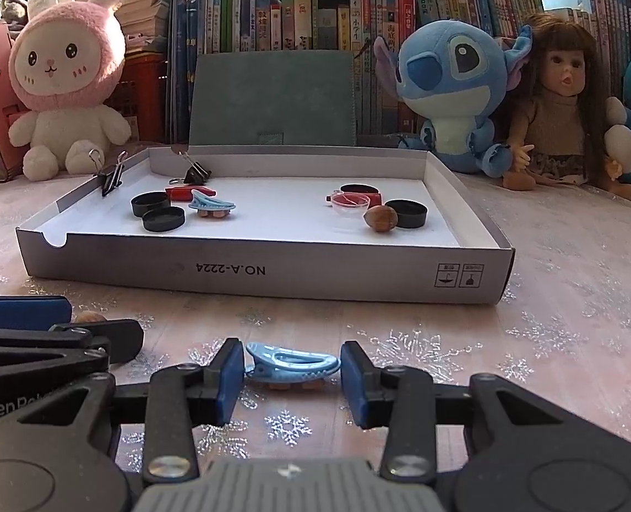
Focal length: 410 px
Which is at a greater distance from the camera, the surface at (577, 482) or the surface at (269, 337)?

The surface at (269, 337).

Need depth of the surface at (228, 314) from the camera. Round it.

21 cm.

The surface at (615, 168) is how far from the camera? Round it.

41 cm.

Of the surface at (605, 140) and the surface at (292, 296), which lies nearer to the camera?

The surface at (292, 296).

What is the depth value of the surface at (30, 315)? Round it.

14 cm.

